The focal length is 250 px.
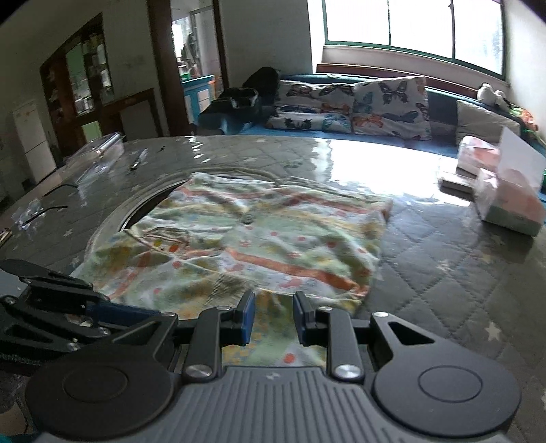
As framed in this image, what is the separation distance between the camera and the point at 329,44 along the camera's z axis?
79.30 inches

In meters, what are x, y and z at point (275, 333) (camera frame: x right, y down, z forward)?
(0.002, 0.078, 0.196)

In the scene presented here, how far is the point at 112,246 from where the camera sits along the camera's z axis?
10.58 inches

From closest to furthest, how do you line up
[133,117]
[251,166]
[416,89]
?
[251,166]
[416,89]
[133,117]

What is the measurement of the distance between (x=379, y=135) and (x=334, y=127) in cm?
31.7

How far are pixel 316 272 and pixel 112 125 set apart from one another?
352.2 centimetres

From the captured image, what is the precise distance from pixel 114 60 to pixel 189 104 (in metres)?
1.263

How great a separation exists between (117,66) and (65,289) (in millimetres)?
3375

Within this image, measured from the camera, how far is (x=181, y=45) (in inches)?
115.78

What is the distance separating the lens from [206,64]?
3.542 m

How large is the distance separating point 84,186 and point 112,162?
116mm

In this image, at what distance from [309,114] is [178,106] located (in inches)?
67.60

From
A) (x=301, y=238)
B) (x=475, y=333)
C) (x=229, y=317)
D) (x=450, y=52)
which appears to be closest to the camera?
(x=229, y=317)

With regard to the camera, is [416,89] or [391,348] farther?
[416,89]

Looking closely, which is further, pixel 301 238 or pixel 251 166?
pixel 251 166

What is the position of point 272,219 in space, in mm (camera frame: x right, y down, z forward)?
(-1, -21, 323)

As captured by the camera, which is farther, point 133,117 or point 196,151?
point 133,117

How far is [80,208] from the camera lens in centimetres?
41.9

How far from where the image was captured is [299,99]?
5.574 ft

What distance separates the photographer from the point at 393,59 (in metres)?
1.833

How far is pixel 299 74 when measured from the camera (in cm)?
175.7

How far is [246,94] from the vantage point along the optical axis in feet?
4.828

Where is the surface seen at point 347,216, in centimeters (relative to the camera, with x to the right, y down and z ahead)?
(9.5, -2.5, 31.3)
